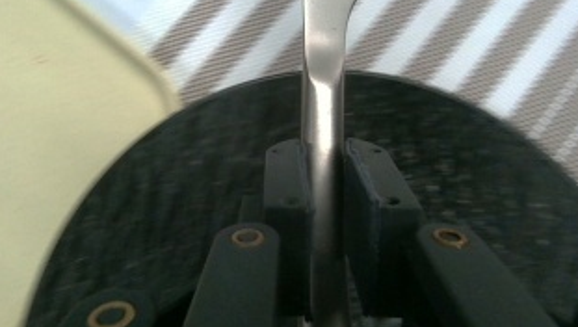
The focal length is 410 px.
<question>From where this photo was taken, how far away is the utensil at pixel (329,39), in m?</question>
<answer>The utensil at pixel (329,39) sits 0.101 m from the camera.</answer>
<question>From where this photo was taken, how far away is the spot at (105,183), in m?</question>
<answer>The spot at (105,183) sits 0.145 m from the camera.</answer>
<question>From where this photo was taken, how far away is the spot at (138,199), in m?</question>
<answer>The spot at (138,199) sits 0.147 m from the camera.</answer>
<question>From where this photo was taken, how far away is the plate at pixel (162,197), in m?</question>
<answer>The plate at pixel (162,197) sits 0.148 m from the camera.</answer>
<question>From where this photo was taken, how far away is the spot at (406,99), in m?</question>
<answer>The spot at (406,99) sits 0.143 m from the camera.</answer>
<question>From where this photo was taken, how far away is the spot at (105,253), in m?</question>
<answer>The spot at (105,253) sits 0.145 m from the camera.</answer>
